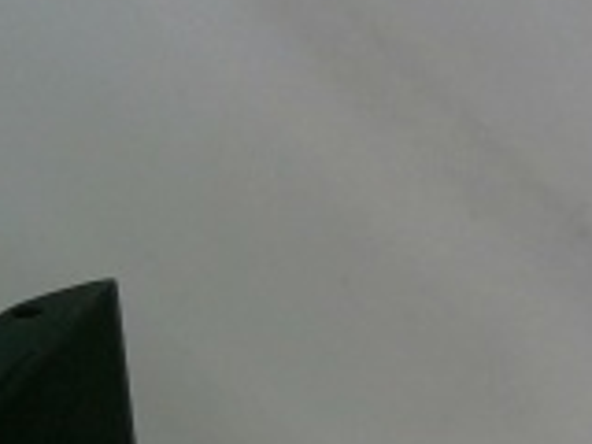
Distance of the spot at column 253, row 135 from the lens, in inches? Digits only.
10.8
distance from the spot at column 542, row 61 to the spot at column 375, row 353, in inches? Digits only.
4.6
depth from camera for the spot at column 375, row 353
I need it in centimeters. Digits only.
28.2
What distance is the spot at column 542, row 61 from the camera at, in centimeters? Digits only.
26.6
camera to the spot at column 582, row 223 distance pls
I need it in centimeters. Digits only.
27.2
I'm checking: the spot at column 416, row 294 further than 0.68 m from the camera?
nope
